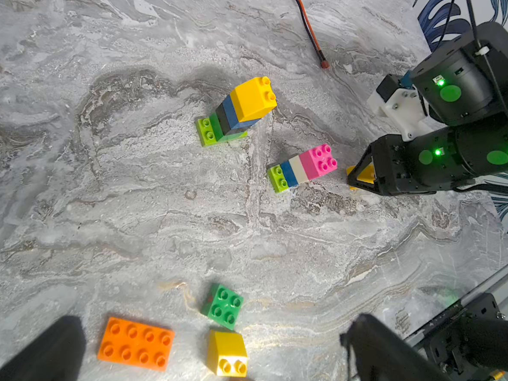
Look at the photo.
How far sideways must you move the gripper to be aligned with the loose coloured bricks near (x=136, y=344) (cm)? Just the number. Use signs: + is right.
-7.5

Going 20 centimeters along the direction the fingers point: short of the loose coloured bricks near (x=136, y=344) still?
no

